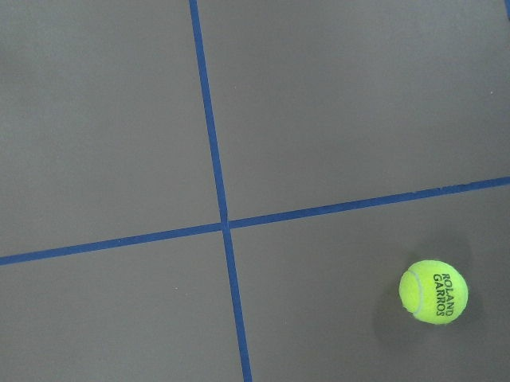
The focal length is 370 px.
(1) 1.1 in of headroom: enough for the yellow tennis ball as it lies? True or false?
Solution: false
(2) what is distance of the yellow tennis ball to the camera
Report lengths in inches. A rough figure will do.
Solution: ~15 in
